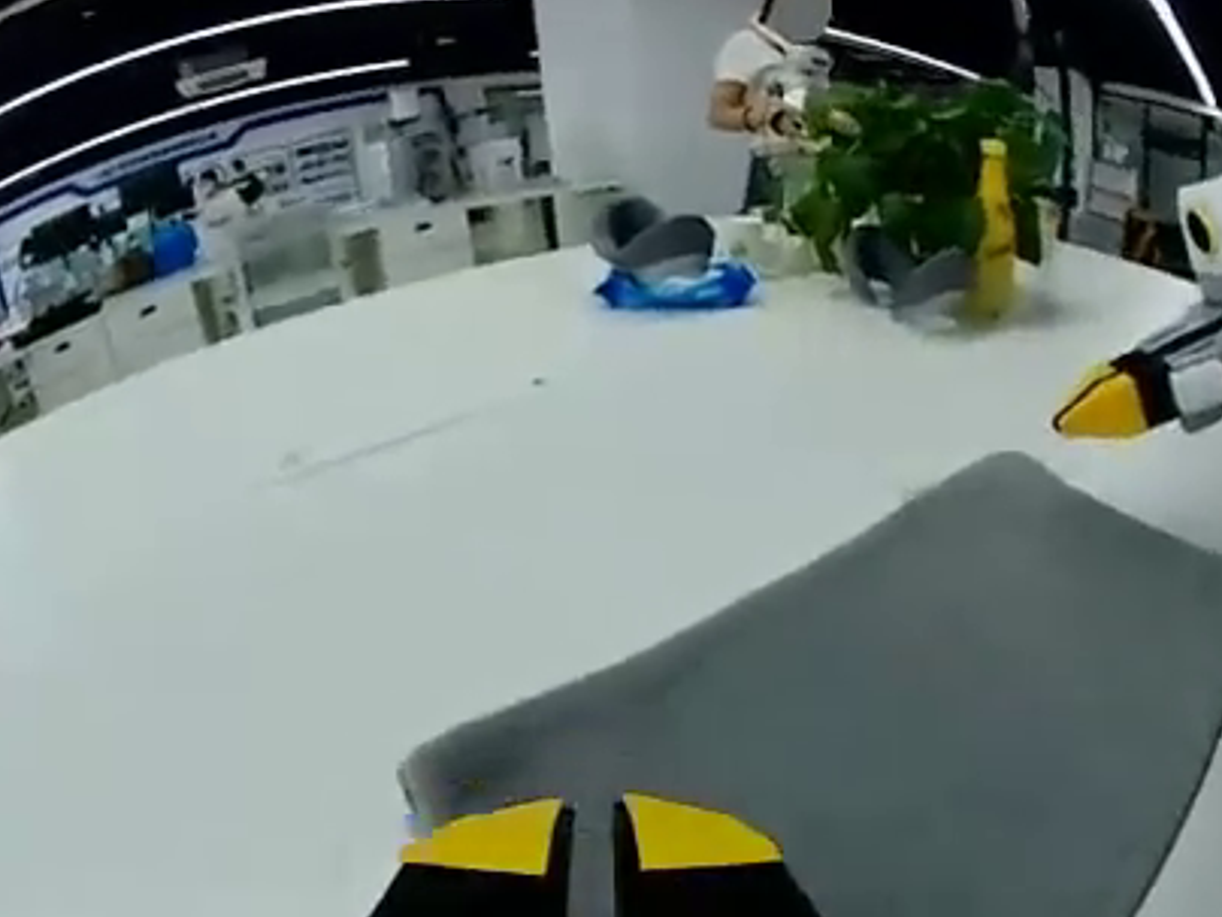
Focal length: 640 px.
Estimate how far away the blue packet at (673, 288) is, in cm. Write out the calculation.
Physical size: about 17.7 cm
Endpoints: (597, 295), (754, 282)
Size in pixels = sqrt((754 - 597)^2 + (295 - 282)^2) = 158 px
Distance = focal length * physical size / size in pixels = 640 * 17.7 / 158 = 71.7 cm
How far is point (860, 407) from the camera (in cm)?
42.7
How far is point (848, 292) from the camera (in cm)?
72.4
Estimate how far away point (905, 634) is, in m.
0.24
